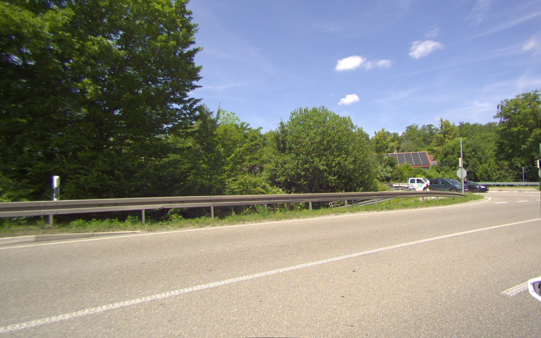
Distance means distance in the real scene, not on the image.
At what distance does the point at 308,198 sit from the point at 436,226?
4.21 metres

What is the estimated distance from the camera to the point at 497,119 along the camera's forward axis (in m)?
47.0

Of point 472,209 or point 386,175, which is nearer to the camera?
point 472,209

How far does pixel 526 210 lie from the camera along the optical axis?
12.0m

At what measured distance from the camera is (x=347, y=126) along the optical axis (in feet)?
77.6

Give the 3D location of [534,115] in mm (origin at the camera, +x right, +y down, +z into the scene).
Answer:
(40695, -8277, 43120)

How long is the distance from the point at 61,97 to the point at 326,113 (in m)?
18.0

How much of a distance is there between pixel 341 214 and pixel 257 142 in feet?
84.7

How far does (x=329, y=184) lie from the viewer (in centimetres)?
2204

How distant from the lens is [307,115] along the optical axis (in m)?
22.1

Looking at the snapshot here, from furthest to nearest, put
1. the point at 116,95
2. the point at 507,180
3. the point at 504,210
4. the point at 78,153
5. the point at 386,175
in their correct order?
1. the point at 386,175
2. the point at 507,180
3. the point at 504,210
4. the point at 116,95
5. the point at 78,153

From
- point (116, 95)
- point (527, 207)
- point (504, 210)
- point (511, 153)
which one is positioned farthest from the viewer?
point (511, 153)

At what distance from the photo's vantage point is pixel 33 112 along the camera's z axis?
8.91 m

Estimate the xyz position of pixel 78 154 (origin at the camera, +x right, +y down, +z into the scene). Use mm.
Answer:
(-6266, -521, 8958)

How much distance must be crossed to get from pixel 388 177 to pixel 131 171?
56.8m

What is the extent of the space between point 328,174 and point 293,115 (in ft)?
19.8

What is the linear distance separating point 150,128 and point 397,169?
5586 centimetres

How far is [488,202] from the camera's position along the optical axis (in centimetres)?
1547

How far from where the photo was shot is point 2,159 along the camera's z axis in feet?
30.6

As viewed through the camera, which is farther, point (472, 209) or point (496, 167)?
point (496, 167)

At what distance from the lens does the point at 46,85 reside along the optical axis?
907 centimetres

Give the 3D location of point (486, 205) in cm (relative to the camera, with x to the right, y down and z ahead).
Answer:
(1058, 164, 1370)

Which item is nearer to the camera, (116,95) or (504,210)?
(116,95)
